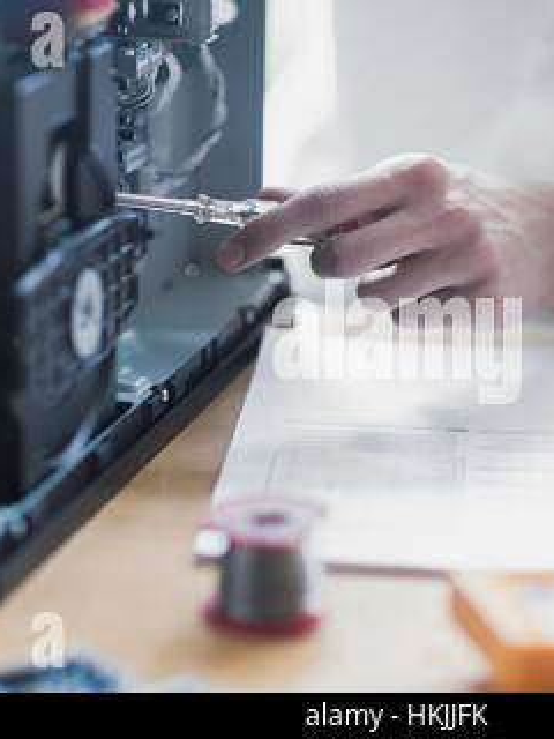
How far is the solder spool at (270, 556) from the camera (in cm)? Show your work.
Edges: (264, 495), (264, 634)
Actual span ~ 6.5 cm
Apparent span = 634 - 495 = 139 px
Focal length ~ 1460 px
Depth = focal length * actual span / apparent span = 1460 * 6.5 / 139 = 68.3 cm
